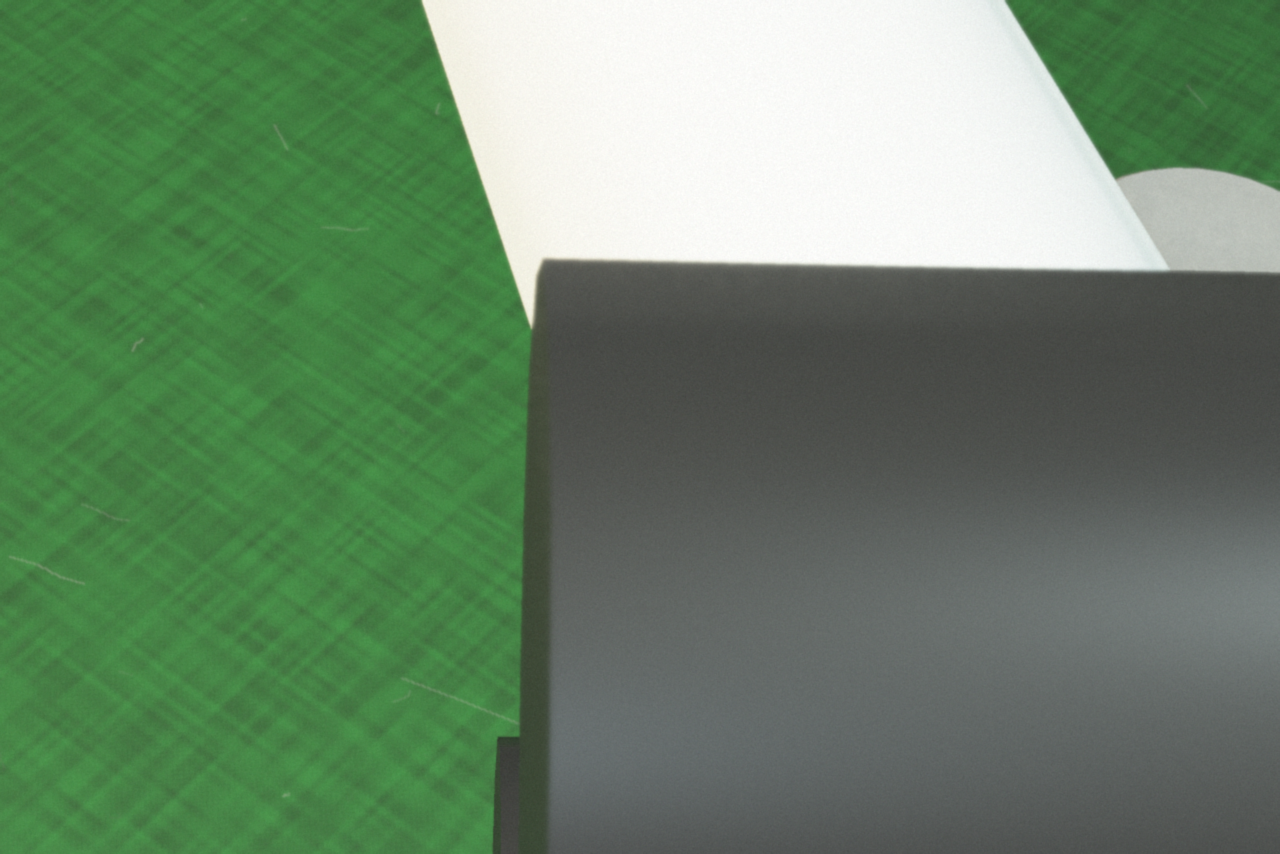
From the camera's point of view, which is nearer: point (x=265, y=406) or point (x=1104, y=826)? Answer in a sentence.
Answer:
Measured from the camera, the closer of point (x=265, y=406) and point (x=1104, y=826) is point (x=1104, y=826).
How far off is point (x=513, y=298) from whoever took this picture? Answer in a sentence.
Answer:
In this image, the depth of point (x=513, y=298) is roughly 0.695 metres.
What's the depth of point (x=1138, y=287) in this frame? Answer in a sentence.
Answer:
In camera coordinates, point (x=1138, y=287) has a depth of 0.228 metres.
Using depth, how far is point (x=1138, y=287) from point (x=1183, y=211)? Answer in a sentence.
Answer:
The 3D distance between point (x=1138, y=287) and point (x=1183, y=211) comes to 0.318 metres.
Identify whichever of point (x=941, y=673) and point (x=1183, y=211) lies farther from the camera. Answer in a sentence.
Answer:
Between point (x=941, y=673) and point (x=1183, y=211), the more distant from the lens is point (x=1183, y=211).
